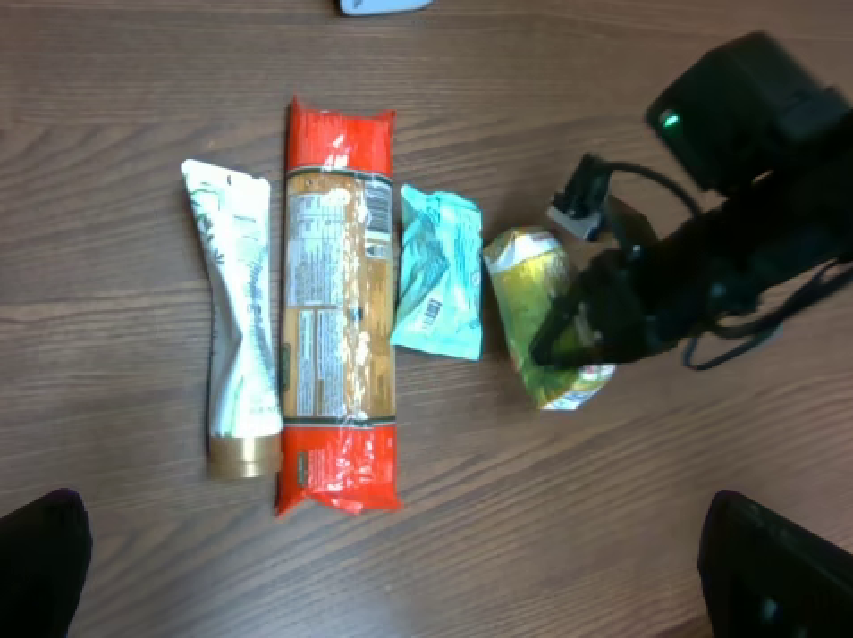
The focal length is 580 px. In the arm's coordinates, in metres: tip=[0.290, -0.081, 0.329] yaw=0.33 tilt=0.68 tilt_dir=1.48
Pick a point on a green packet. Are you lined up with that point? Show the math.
Green packet: pixel (440, 274)
Spot straight below the gripper: (238, 435)
Error right in the picture ≈ 0.145 m
Error up in the picture ≈ 0.118 m
Picture right, in the arm's axes = (cos(yaw), sin(yaw)) = (cos(0.33), sin(0.33)) = (0.946, 0.324)
Picture up, in the arm's axes = (-sin(yaw), cos(yaw)) = (-0.324, 0.946)
Move = error right × picture right + error up × picture up = 0.145 × (0.946, 0.324) + 0.118 × (-0.324, 0.946) = (0.099, 0.159) m
New position = tip + move = (0.290, -0.081) + (0.099, 0.159) = (0.389, 0.078) m
Length of the move = √(0.099² + 0.159²) = 0.187 m
Lined up (within 0.02 m)? 0.187 ≥ 0.02, so no
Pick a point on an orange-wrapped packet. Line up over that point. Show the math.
Orange-wrapped packet: pixel (337, 352)
Spot straight below the gripper: (238, 435)
Error right in the picture ≈ 0.065 m
Error up in the picture ≈ 0.055 m
Picture right, in the arm's axes = (cos(yaw), sin(yaw)) = (cos(0.33), sin(0.33)) = (0.946, 0.324)
Picture up, in the arm's axes = (-sin(yaw), cos(yaw)) = (-0.324, 0.946)
Move = error right × picture right + error up × picture up = 0.065 × (0.946, 0.324) + 0.055 × (-0.324, 0.946) = (0.044, 0.073) m
New position = tip + move = (0.290, -0.081) + (0.044, 0.073) = (0.334, -0.008) m
Length of the move = √(0.044² + 0.073²) = 0.085 m
Lined up before the move (within 0.02 m)? 0.085 ≥ 0.02, so no
